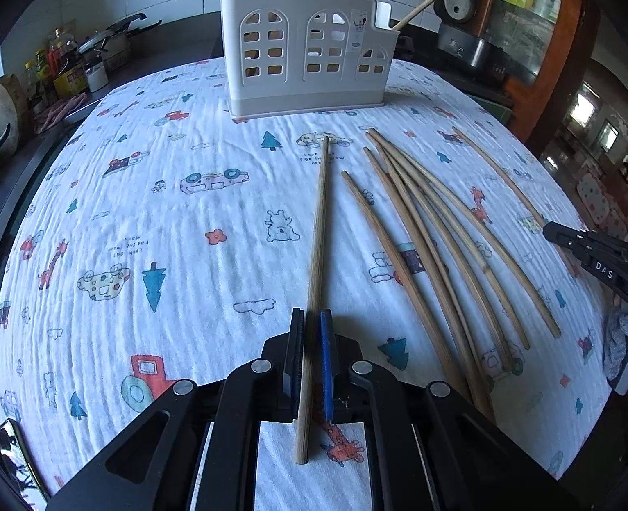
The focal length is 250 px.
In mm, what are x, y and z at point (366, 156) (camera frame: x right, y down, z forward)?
(47, -88, 211)

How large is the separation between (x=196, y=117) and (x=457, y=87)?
822 mm

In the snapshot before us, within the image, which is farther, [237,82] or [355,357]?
[237,82]

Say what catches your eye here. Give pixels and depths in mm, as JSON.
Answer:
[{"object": "utensil holder", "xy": [306, 59], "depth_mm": 196}]

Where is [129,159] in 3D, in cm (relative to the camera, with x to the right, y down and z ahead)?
(-19.0, -9.8, 19.5)

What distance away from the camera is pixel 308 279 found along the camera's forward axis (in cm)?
14.4

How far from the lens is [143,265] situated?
13.8 centimetres

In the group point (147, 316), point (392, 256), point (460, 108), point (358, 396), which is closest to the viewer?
point (358, 396)

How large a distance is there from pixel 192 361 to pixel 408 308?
4.86 inches

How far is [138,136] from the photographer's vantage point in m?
0.220

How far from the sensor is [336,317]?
0.435 ft

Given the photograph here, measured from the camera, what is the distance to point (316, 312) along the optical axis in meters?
0.132

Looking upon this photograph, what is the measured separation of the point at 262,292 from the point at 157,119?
0.274m

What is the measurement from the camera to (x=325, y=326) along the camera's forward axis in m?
0.105

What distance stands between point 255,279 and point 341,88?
233 millimetres

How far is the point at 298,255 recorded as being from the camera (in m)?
0.151

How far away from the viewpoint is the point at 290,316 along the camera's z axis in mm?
131

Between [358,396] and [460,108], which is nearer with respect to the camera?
[358,396]
